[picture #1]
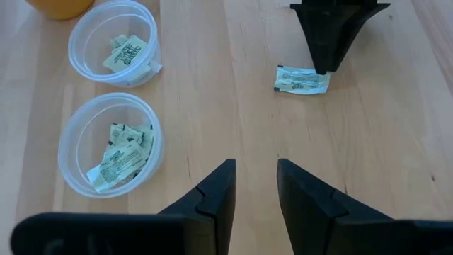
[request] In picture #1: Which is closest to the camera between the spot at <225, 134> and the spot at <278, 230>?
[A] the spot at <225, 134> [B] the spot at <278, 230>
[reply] B
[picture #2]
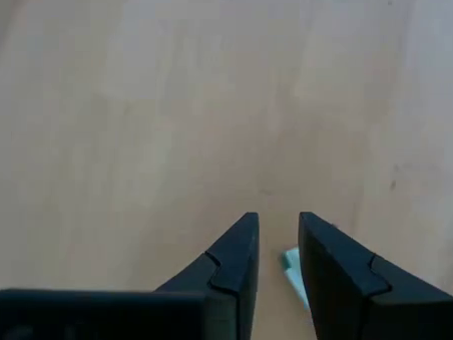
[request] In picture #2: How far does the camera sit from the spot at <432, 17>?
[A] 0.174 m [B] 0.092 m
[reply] A
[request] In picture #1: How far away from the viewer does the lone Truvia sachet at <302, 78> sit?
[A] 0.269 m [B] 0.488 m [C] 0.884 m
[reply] A
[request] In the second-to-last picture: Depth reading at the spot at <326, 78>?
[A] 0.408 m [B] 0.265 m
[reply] B
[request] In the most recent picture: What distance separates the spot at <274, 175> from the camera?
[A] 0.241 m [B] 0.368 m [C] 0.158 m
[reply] C
